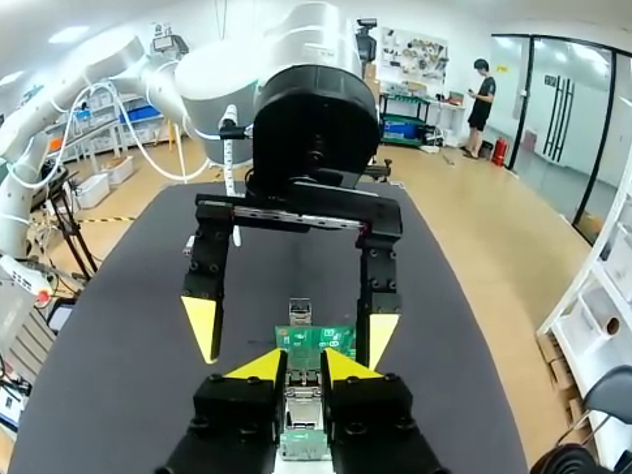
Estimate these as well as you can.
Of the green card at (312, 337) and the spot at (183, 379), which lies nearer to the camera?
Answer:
The green card at (312, 337)
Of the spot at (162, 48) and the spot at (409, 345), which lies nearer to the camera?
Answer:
The spot at (409, 345)
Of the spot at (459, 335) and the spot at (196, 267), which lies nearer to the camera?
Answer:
The spot at (196, 267)
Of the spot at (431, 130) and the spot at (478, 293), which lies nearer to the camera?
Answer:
The spot at (478, 293)
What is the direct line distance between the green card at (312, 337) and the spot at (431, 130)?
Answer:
Approx. 400.3 centimetres
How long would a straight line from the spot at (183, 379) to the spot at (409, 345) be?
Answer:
Approx. 29.2 centimetres
